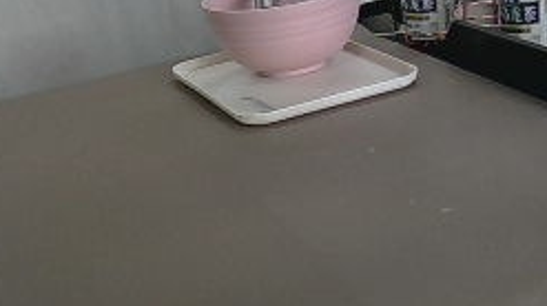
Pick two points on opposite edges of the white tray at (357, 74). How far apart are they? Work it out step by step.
Actual size ≈ 25.5 cm
Opposite edges: (197, 92), (416, 74)
Size in pixels = sqrt((416 - 197)^2 + (92 - 74)^2) = 220 px
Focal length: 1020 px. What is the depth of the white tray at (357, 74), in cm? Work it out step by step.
Depth = focal length * actual size / size in pixels = 1020 * 25.5 / 220 = 118.2 cm
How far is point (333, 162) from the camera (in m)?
0.952
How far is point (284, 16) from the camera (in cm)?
116.2
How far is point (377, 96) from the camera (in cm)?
111.5
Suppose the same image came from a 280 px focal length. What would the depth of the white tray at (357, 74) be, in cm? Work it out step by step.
Depth = focal length * actual size / size in pixels = 280 * 25.5 / 220 = 32.5 cm
